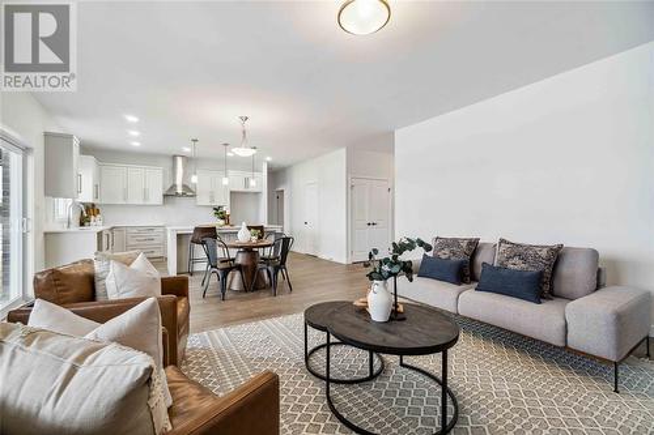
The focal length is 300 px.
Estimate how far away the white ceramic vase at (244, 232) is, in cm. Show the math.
Edge pixels: (244, 221), (243, 242)
Real span ≈ 33.4 cm
Apparent span = sqrt((244 - 243)^2 + (242 - 221)^2) = 21 px
Distance from the camera = focal length * real span / apparent span = 300 * 33.4 / 21 = 477.1 cm
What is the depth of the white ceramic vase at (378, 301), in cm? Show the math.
Edge pixels: (380, 280), (380, 322)
Real span ≈ 26.7 cm
Apparent span = 322 - 280 = 42 px
Distance from the camera = focal length * real span / apparent span = 300 * 26.7 / 42 = 190.7 cm
